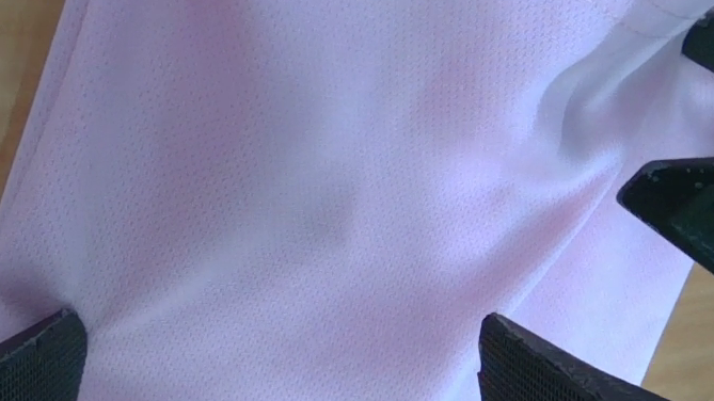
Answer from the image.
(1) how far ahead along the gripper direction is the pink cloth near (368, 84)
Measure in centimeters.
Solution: 5.1 centimeters
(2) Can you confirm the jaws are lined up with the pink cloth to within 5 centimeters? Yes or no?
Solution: Yes
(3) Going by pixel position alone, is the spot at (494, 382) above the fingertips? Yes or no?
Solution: No
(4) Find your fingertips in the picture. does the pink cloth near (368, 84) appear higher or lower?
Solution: Higher
